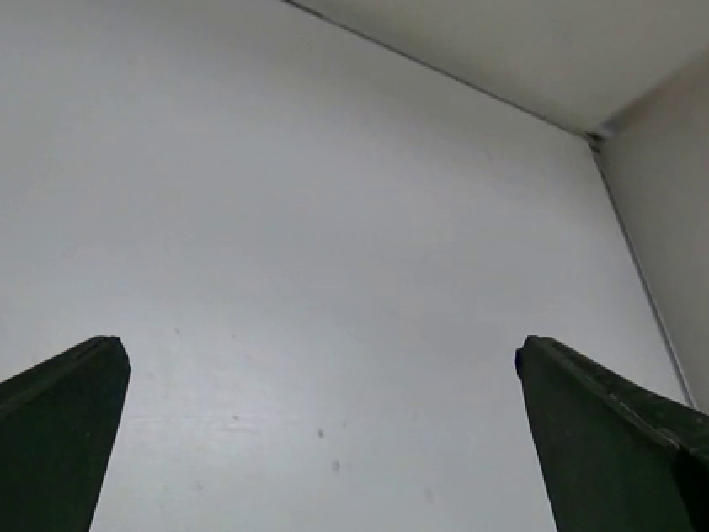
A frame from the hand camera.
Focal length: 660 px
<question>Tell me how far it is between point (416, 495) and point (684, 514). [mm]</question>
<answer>467 mm</answer>
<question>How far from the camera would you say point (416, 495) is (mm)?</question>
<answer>519 mm</answer>
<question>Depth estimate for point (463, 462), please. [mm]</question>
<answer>567 mm</answer>
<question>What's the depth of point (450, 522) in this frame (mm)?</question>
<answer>527 mm</answer>
